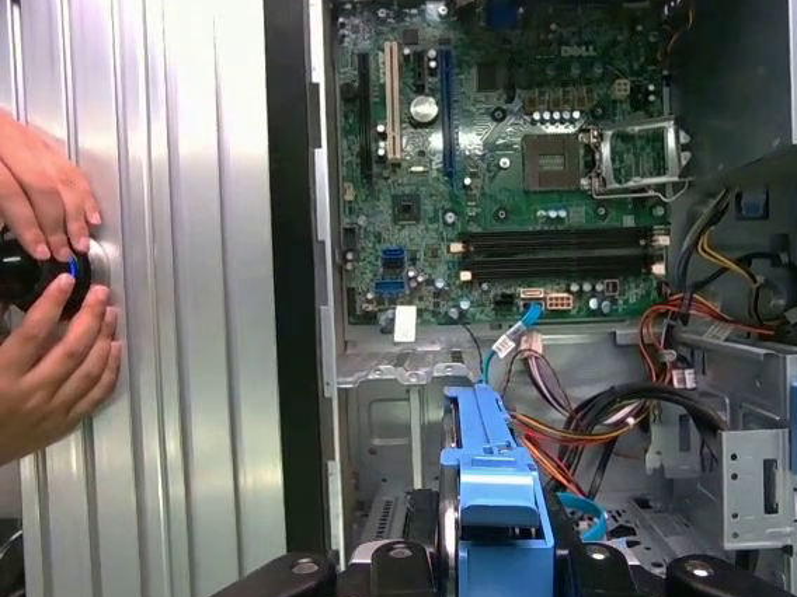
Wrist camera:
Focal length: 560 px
Prompt: Can you tell whether the motherboard located at 507,136 is broader than 10 cm? (yes/no)
Response: yes

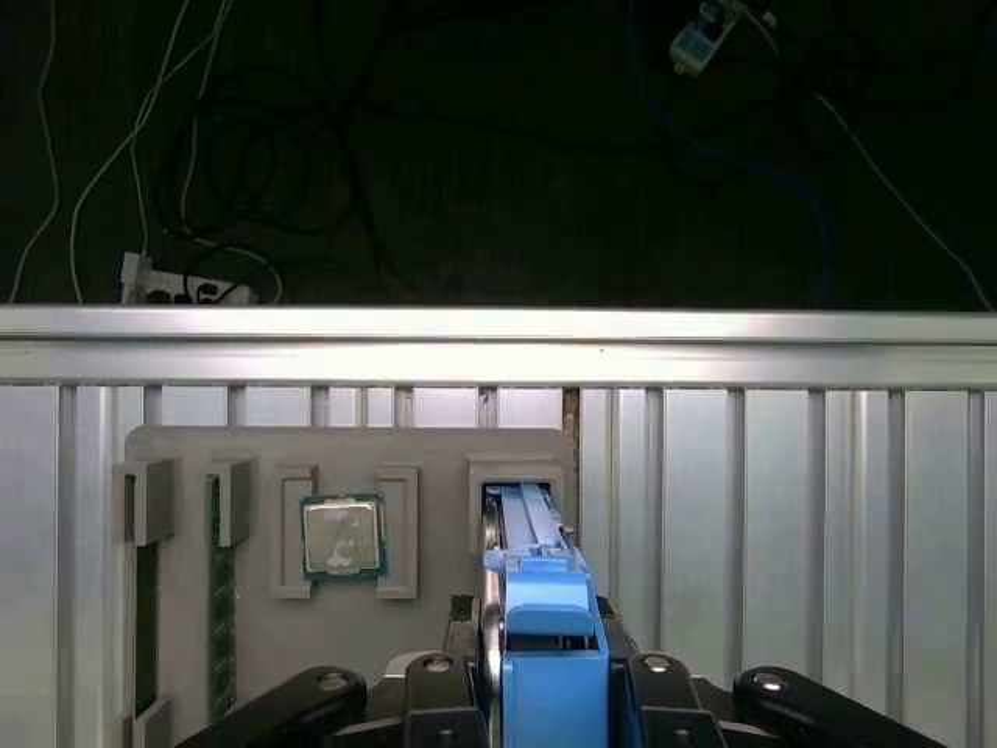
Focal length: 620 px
Prompt: Can you tell whether the square chip located at 340,525 is broader than 9 cm? (yes/no)
Response: no

